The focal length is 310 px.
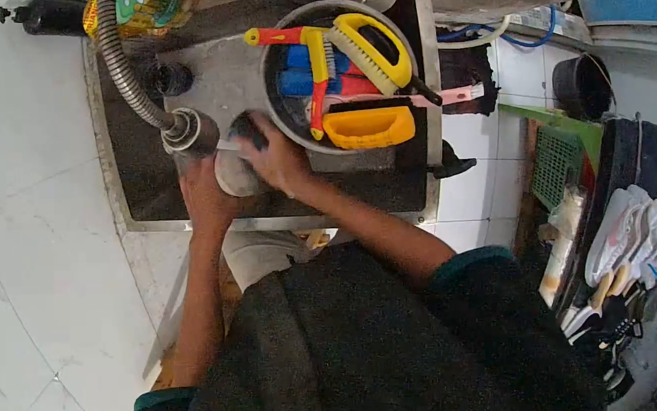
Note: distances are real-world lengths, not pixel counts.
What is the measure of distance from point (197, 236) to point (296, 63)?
11.30 inches

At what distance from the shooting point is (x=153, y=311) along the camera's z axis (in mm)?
624

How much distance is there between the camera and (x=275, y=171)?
1.396ft

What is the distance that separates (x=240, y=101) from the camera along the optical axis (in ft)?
2.045

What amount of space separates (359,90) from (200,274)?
35.4cm

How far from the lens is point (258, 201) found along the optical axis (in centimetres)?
48.1

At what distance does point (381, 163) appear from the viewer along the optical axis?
2.127 feet

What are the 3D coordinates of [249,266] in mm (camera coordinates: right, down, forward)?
(-155, 122, 585)

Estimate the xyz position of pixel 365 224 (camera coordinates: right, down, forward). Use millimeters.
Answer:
(50, 25, 407)

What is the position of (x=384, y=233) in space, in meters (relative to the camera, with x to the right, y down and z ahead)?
(0.074, 0.036, 0.401)

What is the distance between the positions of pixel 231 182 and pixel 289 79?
6.76 inches

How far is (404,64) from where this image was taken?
328 millimetres

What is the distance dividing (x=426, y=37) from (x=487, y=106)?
2.982ft

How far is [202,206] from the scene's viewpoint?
408 millimetres

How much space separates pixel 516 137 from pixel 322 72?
3.809 feet

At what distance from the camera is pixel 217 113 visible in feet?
2.062

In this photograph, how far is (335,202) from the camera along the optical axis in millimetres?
422
